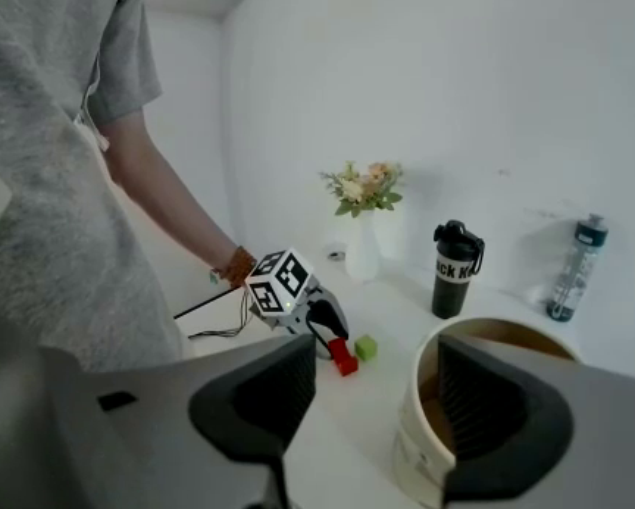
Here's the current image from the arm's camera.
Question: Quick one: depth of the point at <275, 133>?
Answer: 0.917 metres

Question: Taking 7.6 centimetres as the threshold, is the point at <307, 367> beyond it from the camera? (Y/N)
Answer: Y

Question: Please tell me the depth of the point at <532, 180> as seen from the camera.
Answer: 0.323 metres

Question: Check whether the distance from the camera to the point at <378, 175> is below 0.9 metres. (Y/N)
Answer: Y

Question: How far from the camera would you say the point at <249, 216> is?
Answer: 1.365 metres

